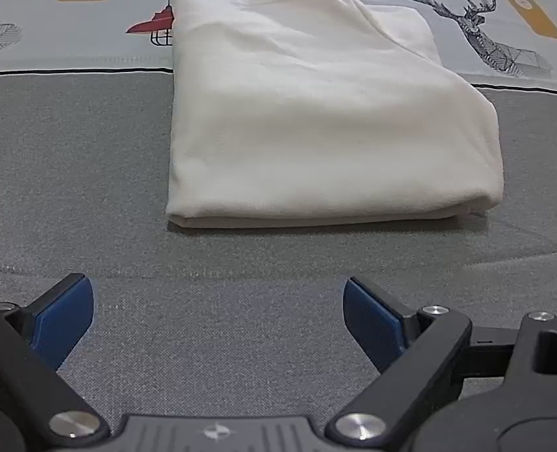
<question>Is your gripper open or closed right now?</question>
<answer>My gripper is open.</answer>
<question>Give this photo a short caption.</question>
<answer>Folded white cloth on grey fabric</answer>
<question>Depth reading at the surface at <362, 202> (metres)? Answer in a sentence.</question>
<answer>It's about 0.309 m away.</answer>
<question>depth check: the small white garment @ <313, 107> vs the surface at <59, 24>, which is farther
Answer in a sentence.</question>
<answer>The surface at <59, 24> lies farther out.</answer>
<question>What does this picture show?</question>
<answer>A folded white cloth lies on a grey fabric surface with a patterned border behind it, and the gripper's dark fingers with blue pads are in the foreground.</answer>
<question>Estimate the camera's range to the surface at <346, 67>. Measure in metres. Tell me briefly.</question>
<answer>Close to 0.359 m.</answer>
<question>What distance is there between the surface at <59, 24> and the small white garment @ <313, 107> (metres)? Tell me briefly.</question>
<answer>~0.273 m</answer>
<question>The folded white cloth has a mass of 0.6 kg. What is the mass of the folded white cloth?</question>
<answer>The folded white cloth has a mass of 0.6 kg.</answer>
